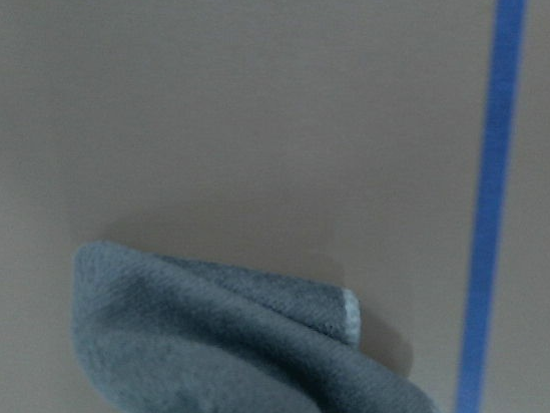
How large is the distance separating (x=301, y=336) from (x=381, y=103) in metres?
0.084

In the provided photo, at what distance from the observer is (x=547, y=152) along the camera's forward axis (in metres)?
0.165

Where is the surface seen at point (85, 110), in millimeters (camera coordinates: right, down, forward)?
(-64, -32, 156)

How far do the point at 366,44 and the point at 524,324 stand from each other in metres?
0.123

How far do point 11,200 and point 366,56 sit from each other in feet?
0.434

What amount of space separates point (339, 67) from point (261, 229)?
62 mm

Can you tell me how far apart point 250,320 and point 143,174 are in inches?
2.46

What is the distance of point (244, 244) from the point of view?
167 millimetres

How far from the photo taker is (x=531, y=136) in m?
0.163

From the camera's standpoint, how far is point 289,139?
0.159 metres

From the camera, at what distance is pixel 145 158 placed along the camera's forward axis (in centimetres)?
16.0

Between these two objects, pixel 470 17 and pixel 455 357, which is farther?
pixel 455 357

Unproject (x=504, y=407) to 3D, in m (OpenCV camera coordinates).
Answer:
(0.093, 0.082, 0.189)

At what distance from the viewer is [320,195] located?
165 mm

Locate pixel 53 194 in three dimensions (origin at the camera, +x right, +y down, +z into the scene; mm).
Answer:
(-78, -4, 162)

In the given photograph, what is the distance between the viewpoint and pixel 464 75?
0.156 meters

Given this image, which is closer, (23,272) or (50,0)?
(50,0)

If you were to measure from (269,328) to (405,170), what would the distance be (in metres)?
0.072

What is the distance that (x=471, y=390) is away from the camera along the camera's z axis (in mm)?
185

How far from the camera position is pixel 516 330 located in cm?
18.1
